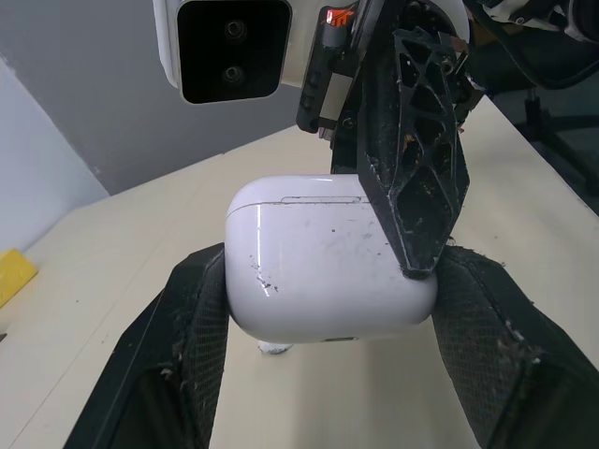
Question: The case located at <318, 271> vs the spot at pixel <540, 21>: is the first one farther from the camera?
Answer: no

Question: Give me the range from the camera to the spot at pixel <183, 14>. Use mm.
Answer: 109

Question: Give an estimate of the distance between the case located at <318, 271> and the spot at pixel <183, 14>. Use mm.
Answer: 88

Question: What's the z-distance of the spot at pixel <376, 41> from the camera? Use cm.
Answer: 10.7

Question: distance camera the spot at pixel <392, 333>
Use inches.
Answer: 3.4

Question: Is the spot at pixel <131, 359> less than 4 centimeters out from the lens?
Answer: no

